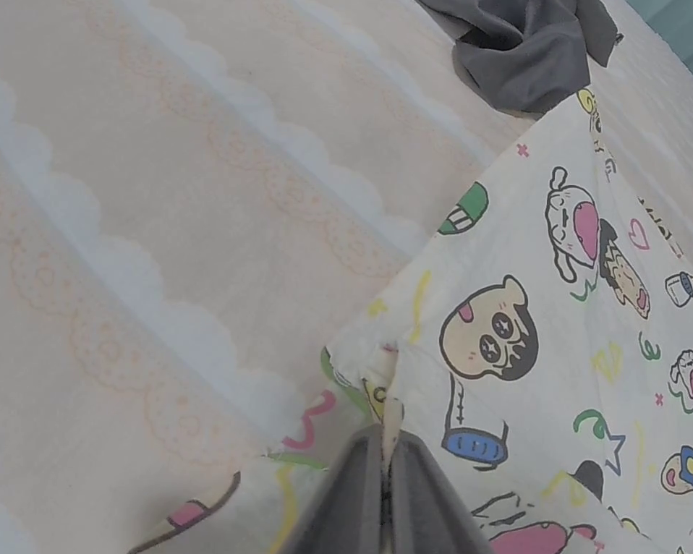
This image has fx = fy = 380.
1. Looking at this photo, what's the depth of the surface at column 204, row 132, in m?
0.127
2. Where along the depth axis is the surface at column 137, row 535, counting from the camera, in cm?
7.9
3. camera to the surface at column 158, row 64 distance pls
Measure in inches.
5.1
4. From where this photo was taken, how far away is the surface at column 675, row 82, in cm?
49.0
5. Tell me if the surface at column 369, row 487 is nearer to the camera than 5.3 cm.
No
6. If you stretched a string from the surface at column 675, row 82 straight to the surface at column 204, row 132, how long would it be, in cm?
82.0
